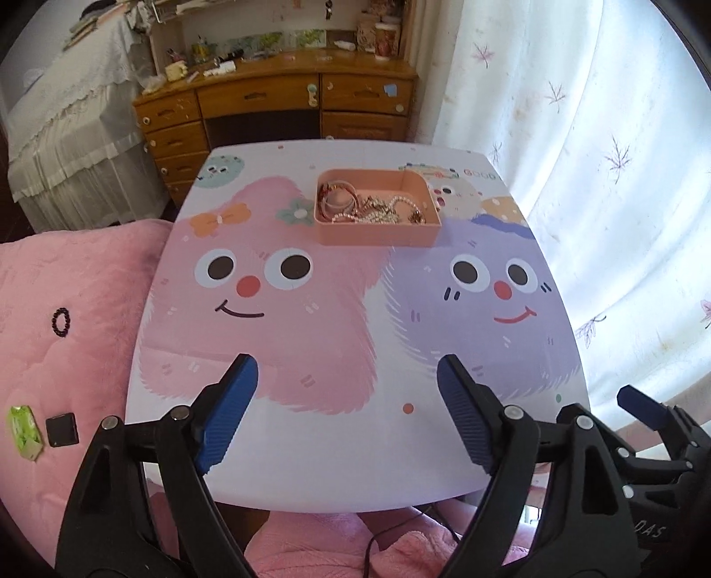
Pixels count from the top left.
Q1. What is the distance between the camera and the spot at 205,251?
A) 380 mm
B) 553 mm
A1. A) 380 mm

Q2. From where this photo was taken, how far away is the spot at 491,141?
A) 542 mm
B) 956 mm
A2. A) 542 mm

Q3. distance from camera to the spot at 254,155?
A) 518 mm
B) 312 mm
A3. A) 518 mm

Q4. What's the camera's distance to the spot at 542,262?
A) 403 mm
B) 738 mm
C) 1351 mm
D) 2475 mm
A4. A) 403 mm

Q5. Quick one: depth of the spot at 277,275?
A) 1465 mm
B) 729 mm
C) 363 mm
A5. C) 363 mm

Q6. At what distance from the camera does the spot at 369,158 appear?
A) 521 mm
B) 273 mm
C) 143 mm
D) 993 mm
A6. A) 521 mm

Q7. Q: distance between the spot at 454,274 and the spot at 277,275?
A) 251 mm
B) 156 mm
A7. A) 251 mm

